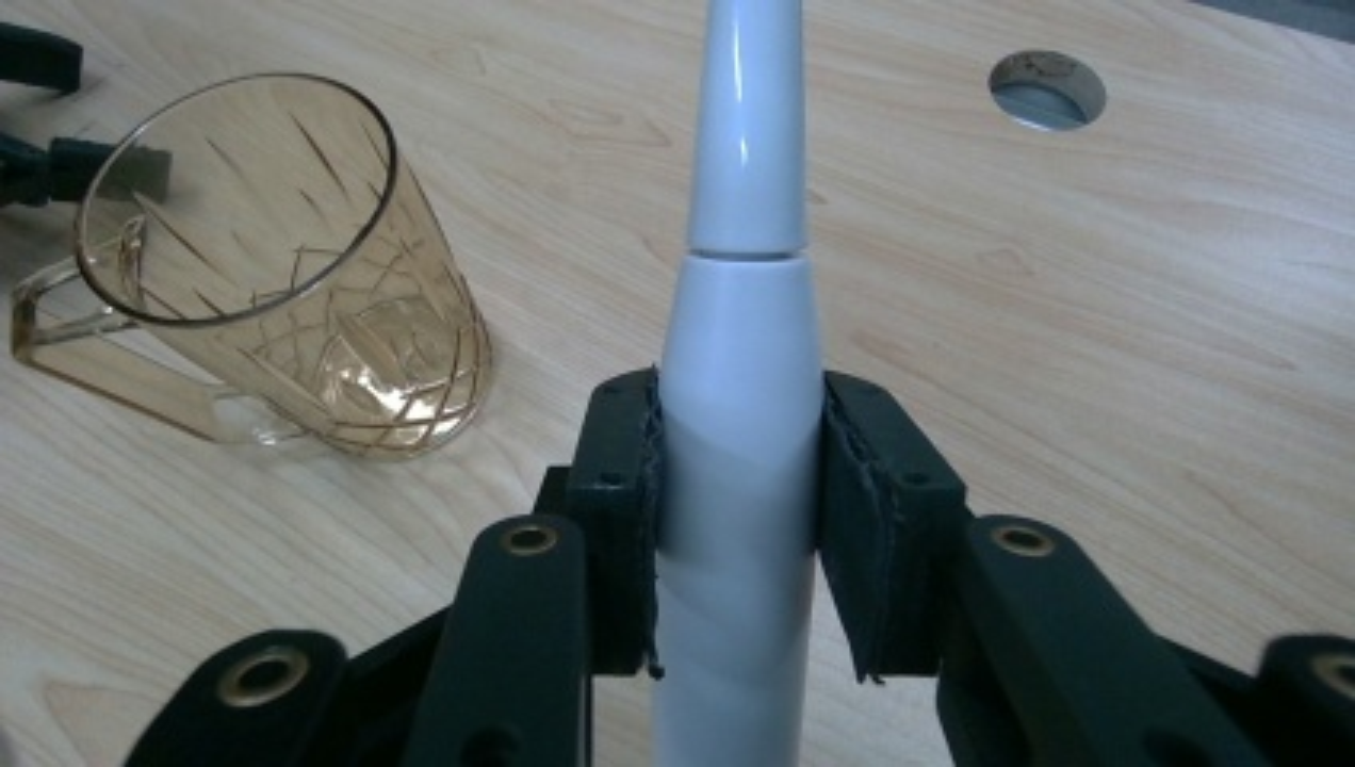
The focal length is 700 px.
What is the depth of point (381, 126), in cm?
17.3
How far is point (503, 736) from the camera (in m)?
0.049
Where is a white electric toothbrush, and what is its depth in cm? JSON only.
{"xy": [739, 375], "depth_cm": 8.8}
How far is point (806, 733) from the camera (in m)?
0.198
